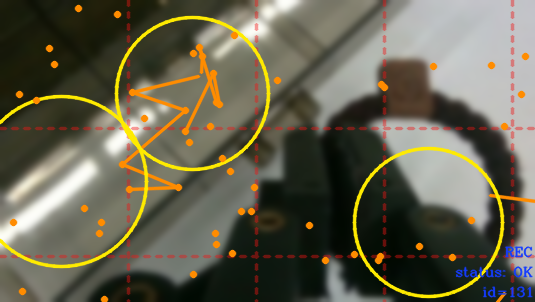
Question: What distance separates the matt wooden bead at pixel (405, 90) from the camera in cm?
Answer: 9.6 cm

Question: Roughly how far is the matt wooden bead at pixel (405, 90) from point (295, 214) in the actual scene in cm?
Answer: 4.6 cm

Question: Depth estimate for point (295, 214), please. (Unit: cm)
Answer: 7.2 cm

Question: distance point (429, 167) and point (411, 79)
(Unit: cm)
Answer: 10.6 cm

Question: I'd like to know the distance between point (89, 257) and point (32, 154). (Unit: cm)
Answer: 5.5 cm

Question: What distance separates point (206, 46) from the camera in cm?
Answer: 22.0 cm

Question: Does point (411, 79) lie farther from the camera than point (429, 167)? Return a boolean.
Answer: False

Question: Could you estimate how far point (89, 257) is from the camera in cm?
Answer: 18.9 cm

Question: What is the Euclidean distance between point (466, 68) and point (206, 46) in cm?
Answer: 14.1 cm

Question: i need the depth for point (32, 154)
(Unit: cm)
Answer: 19.1 cm

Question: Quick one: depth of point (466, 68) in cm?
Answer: 20.5 cm

